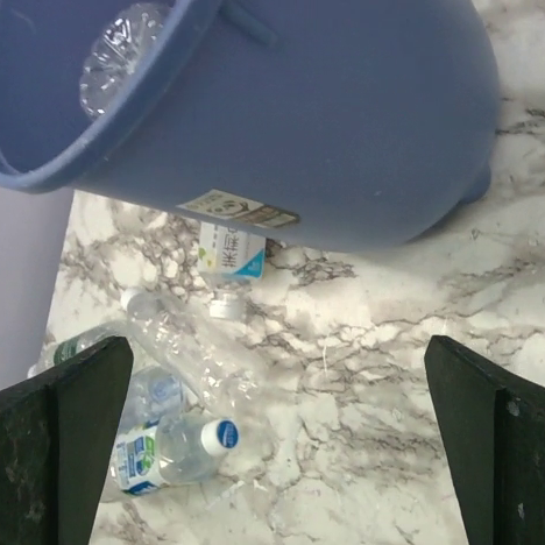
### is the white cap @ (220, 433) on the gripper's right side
Nope

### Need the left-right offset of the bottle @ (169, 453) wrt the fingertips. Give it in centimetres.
It comes to 10.7 centimetres to the left.

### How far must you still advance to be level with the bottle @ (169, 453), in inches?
Estimated 3.6 inches.

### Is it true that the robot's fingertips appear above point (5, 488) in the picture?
Yep.

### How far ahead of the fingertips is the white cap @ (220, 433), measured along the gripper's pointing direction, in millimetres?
That'd be 100 millimetres.

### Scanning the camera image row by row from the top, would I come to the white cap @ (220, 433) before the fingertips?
Nope.

